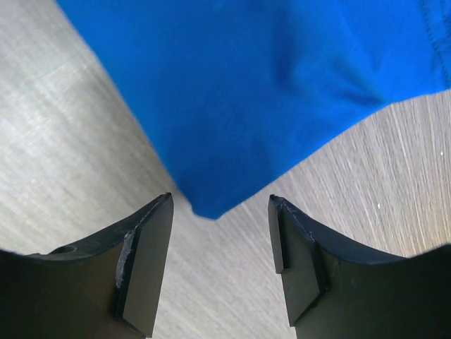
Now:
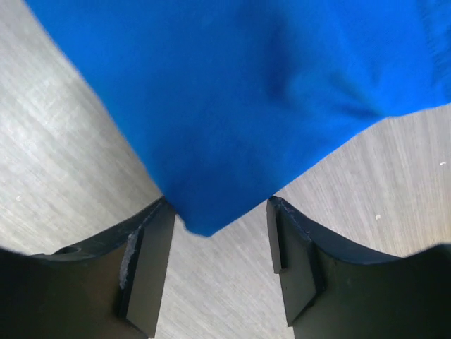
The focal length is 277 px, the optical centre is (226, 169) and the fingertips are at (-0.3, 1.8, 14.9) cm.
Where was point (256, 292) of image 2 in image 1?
[261, 279]
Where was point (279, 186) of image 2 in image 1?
[284, 170]
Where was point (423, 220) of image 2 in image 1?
[424, 210]
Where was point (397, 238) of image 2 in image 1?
[399, 227]
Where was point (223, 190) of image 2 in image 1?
[230, 174]
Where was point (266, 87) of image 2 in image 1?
[272, 74]
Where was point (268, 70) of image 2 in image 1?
[275, 57]
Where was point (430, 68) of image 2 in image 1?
[431, 57]
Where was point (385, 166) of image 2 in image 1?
[387, 154]
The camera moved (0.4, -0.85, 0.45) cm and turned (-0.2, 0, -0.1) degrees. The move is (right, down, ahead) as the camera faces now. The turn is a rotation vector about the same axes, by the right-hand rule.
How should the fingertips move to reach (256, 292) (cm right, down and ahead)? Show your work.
Match in image 1: (261, 279)
Lens distortion: small
With the camera's turn undone = (261, 279) rotated by (0.2, 0, 0.1) degrees = (261, 278)
Shift in y = 278 - 292 = -14 px
Pixels from centre = 278 - 169 = 109 px
Depth = (focal length * move down - pixels from centre * move ahead) / shift = (277 * (-0.85) - 109 * 0.45) / (-14) = (-235.45 - 49.05) / (-14) = -284.5 / (-14) = 20.3 cm
Right of the camera = (x - centre x) * depth / focal length = (256 - 226) * 20.3 / 277 = 2.2 cm
Down from the camera = (y - centre y) * depth / focal length = (292 - 169) * 20.3 / 277 = 9.0 cm
From the fingertips = (right, down, depth) - fingertips = (2.2, 9.0, 20.3) - (-0.3, 1.8, 14.9) = (2.5, 7.2, 5.4) cm
Between the fingers? no
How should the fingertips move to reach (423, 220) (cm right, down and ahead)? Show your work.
Match in image 1: (424, 210)
Lens distortion: small
With the camera's turn undone = (424, 210) rotated by (0.2, 0, 0.1) degrees = (424, 209)
Shift in y = 209 - 220 = -11 px
Pixels from centre = 209 - 169 = 40 px
Depth = (focal length * move down - pixels from centre * move ahead) / shift = (277 * (-0.85) - 40 * 0.45) / (-11) = (-235.45 - 18) / (-11) = -253.45 / (-11) = 23.0 cm
Right of the camera: about 16.6 cm
Down from the camera: about 4.3 cm
From the fingertips = (right, down, depth) - fingertips = (16.6, 4.3, 23.0) - (-0.3, 1.8, 14.9) = (16.9, 2.5, 8.1) cm
Between the fingers? no
